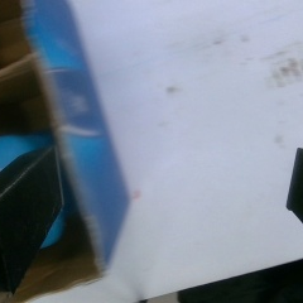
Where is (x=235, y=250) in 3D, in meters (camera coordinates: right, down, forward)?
(0.109, 0.129, 0.357)

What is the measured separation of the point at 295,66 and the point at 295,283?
1.244 ft

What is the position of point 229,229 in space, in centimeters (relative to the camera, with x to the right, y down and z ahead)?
(10.0, 10.0, 35.3)

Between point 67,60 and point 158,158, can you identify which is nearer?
point 67,60

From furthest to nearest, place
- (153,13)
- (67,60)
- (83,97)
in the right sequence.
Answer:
(153,13)
(83,97)
(67,60)

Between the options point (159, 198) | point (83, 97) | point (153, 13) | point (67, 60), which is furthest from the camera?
point (159, 198)

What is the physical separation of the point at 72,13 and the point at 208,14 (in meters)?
0.156

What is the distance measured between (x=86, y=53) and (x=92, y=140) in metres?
0.136

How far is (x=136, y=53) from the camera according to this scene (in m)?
0.320

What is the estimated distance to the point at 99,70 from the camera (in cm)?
32.3

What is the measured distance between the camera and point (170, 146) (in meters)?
0.337

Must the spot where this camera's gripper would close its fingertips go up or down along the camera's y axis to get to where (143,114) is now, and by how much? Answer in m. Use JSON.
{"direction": "up", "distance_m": 0.052}

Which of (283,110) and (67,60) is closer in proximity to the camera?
(67,60)

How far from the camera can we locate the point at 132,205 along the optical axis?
0.349 metres

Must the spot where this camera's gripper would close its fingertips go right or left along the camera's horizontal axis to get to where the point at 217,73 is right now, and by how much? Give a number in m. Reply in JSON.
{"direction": "right", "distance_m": 0.069}

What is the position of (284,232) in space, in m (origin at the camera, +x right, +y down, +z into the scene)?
(0.171, 0.105, 0.353)

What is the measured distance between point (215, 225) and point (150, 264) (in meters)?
0.100

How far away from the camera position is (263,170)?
1.117 ft

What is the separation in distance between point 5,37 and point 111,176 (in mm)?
208

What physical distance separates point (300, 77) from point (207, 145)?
13.3 centimetres

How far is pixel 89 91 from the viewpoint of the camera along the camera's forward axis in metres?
0.280

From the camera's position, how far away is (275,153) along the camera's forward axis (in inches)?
13.26

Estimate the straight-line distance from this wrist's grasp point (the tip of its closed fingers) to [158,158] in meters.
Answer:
0.226

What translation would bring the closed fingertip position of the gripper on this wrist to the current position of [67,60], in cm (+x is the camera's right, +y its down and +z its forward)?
(-7.9, -8.3, 11.4)

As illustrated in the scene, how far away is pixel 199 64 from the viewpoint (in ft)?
1.055

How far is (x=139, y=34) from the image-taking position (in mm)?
317
